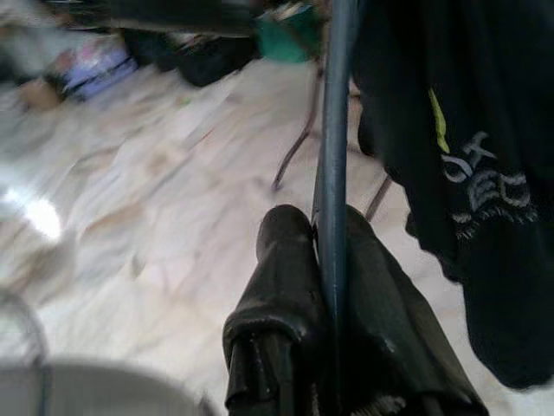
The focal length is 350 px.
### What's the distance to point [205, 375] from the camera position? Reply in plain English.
From the lens, point [205, 375] is about 81.8 cm away.

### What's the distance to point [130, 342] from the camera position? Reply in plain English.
From the lens, point [130, 342] is about 94.6 cm away.

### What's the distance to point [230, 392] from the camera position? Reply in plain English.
From the lens, point [230, 392] is about 5.6 cm away.

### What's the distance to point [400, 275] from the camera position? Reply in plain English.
From the lens, point [400, 275] is about 6.4 cm away.

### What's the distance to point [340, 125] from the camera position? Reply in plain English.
From the lens, point [340, 125] is about 6.8 cm away.

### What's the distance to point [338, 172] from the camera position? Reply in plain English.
From the lens, point [338, 172] is about 6.6 cm away.

